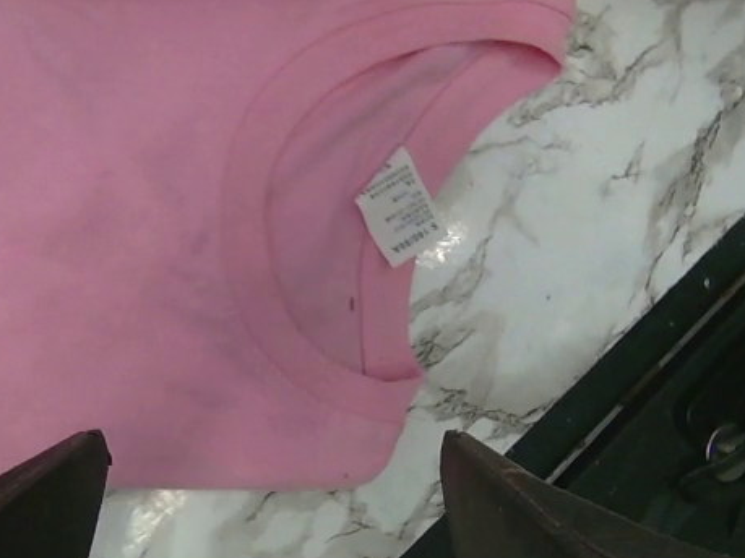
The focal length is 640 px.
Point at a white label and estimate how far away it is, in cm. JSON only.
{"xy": [396, 206], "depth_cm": 26.4}
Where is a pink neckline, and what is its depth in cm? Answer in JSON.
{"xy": [385, 30], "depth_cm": 25.7}
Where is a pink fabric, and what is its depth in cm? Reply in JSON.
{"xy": [64, 190], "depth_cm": 22.6}
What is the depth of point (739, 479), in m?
0.320
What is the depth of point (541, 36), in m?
0.278
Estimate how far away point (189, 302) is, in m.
0.242
